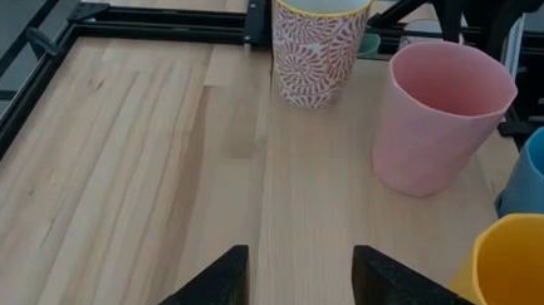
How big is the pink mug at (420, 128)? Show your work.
True size: about 12.3 cm
Endpoints: (386, 183), (472, 47)
Size in the image = sqrt((472 - 386)^2 + (183 - 47)^2) = 161 px
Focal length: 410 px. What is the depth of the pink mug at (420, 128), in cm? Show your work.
Depth = focal length * true size / size in the image = 410 * 12.3 / 161 = 31.3 cm
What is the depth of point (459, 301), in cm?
7.3
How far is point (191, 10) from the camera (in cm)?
78.7
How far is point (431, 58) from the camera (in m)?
0.319
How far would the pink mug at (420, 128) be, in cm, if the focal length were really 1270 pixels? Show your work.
Depth = focal length * true size / size in the image = 1270 * 12.3 / 161 = 97.0 cm
